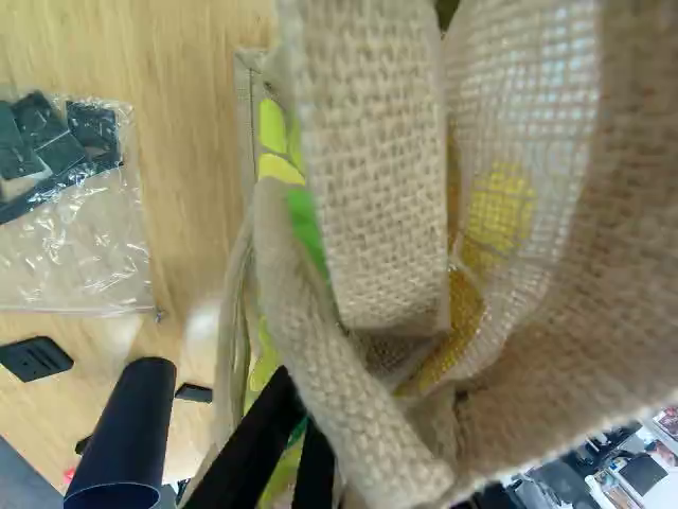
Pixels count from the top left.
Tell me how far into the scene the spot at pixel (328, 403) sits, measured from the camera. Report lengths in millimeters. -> roughly 64mm
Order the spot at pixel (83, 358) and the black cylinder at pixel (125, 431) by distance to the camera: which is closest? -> the black cylinder at pixel (125, 431)
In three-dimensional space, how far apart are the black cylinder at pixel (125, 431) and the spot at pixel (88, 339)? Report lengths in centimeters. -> roughly 13.1cm
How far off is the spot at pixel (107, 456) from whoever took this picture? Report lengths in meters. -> roughly 0.246m
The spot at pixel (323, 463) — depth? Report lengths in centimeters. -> roughly 8.8cm
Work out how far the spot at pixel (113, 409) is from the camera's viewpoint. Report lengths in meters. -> roughly 0.289m
